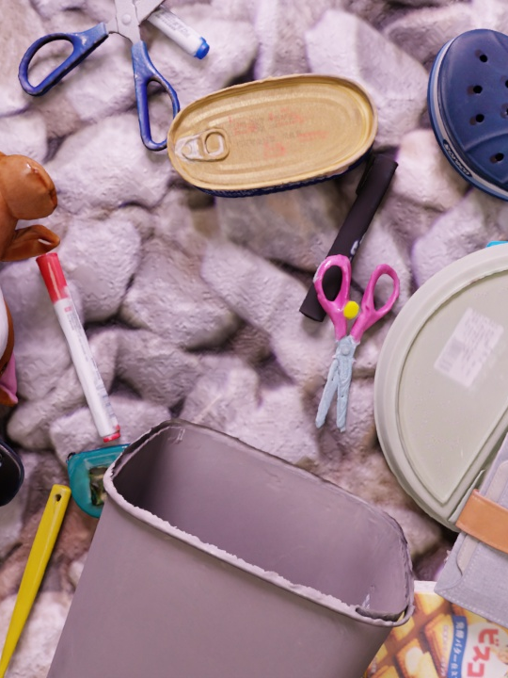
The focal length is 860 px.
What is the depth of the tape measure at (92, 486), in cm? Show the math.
Edges: (120, 444), (93, 517)
True size across the line of sight ≈ 5.8 cm
Apparent size = √((120 − 93)² + (517 − 444)²) = 78 px
Depth = focal length × true size ÷ apparent size = 860 × 5.8 ÷ 78 = 63.9 cm
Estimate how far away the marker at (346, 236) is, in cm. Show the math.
Edges: (391, 149), (311, 319)
True size across the line of sight ≈ 13.9 cm
Apparent size = √((391 − 311)² + (319 − 149)²) = 188 px
Depth = focal length × true size ÷ apparent size = 860 × 13.9 ÷ 188 = 63.6 cm
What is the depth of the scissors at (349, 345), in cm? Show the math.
Edges: (349, 260), (315, 425)
True size across the line of sight ≈ 12.5 cm
Apparent size = √((349 − 315)² + (425 − 260)²) = 168 px
Depth = focal length × true size ÷ apparent size = 860 × 12.5 ÷ 168 = 64.0 cm
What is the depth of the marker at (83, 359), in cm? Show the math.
Edges: (45, 253), (113, 441)
True size across the line of sight ≈ 14.8 cm
Apparent size = √((113 − 45)² + (441 − 253)²) = 200 px
Depth = focal length × true size ÷ apparent size = 860 × 14.8 ÷ 200 = 63.6 cm
